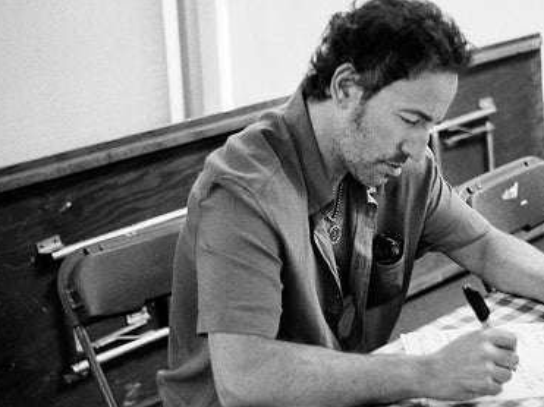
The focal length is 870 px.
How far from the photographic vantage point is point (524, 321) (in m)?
1.72

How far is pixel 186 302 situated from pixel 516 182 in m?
1.17

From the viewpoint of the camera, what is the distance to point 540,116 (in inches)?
167

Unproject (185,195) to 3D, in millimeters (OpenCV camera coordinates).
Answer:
(-295, -27, 3014)

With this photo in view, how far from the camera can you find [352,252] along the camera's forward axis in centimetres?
190

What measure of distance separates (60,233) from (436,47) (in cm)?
151

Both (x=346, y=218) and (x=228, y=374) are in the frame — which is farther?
(x=346, y=218)

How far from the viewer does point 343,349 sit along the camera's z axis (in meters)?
1.95

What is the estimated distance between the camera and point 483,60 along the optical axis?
12.9 feet

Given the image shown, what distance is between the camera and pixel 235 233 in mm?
1603

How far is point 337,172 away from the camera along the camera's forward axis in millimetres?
1804

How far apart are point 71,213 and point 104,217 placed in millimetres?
113

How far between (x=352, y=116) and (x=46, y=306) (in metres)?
1.44

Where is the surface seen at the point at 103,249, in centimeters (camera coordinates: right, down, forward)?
(-41, 11, 214)

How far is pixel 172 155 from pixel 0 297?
72cm

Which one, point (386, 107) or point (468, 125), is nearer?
point (386, 107)

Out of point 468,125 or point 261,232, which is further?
point 468,125

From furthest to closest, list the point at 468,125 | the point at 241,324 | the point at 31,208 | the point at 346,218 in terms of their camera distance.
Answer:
the point at 468,125 → the point at 31,208 → the point at 346,218 → the point at 241,324

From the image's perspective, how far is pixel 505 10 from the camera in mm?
4414

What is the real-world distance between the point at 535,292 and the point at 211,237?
698mm

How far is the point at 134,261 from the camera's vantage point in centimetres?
215

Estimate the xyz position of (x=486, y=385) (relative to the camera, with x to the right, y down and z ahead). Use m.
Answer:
(0.35, 0.30, 1.40)

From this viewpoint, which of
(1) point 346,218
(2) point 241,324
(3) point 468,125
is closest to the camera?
(2) point 241,324
